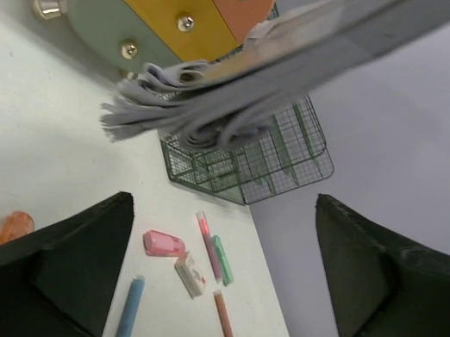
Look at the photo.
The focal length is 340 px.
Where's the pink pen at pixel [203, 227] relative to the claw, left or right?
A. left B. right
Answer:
A.
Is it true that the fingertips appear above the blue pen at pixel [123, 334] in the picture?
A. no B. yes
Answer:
B.
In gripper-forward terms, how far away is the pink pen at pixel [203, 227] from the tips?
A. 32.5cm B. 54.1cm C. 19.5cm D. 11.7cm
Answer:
C.
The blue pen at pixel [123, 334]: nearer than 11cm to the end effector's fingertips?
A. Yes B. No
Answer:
B.
